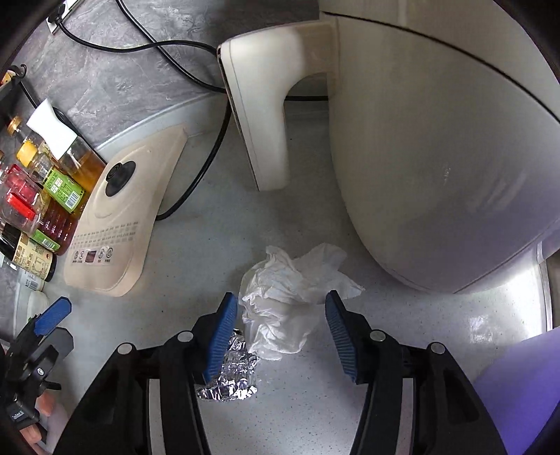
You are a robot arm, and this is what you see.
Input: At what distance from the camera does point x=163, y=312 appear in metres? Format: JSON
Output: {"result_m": 0.153}
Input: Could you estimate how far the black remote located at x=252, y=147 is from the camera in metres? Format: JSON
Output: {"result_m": null}
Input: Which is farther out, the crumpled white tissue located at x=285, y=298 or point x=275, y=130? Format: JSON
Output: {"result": "crumpled white tissue located at x=285, y=298"}
